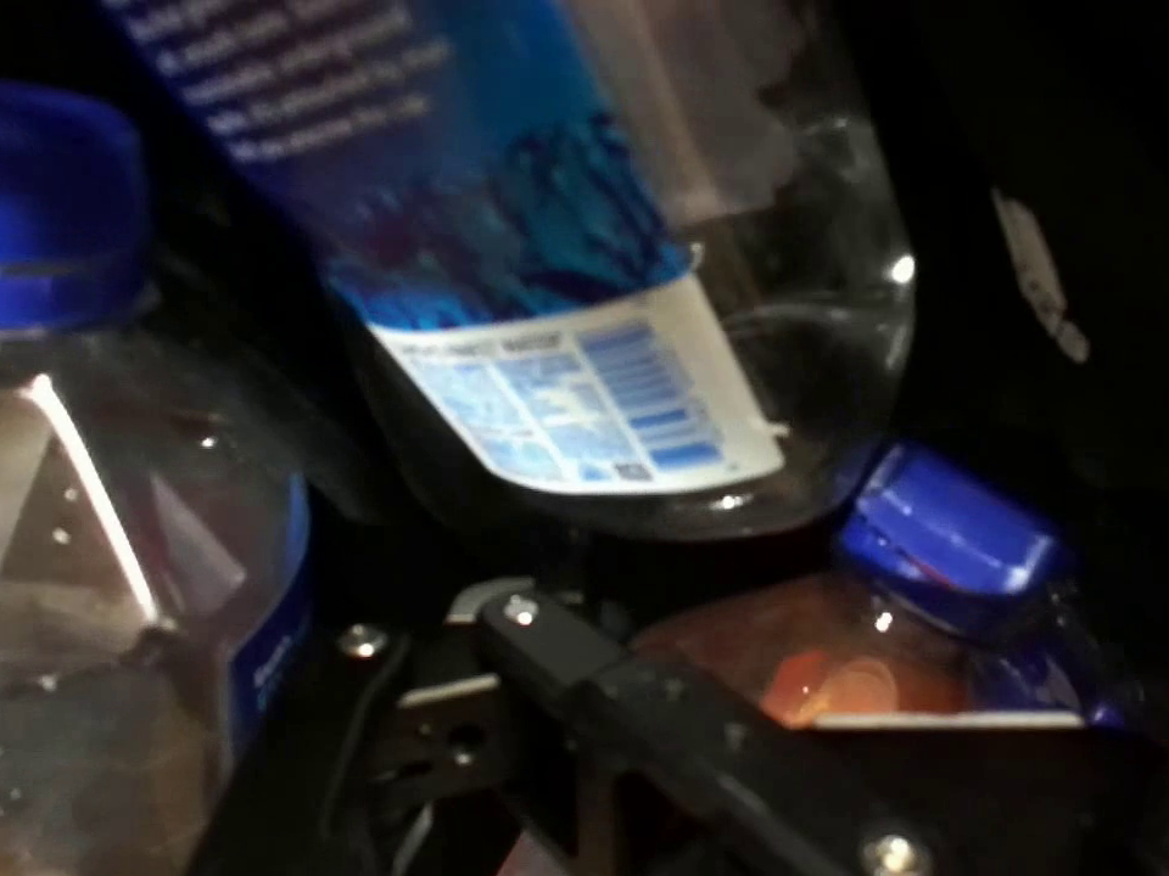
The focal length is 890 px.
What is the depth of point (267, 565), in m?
0.12
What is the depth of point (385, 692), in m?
0.10
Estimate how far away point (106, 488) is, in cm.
10.6
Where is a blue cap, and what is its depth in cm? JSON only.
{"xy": [6, 201], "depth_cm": 9.3}
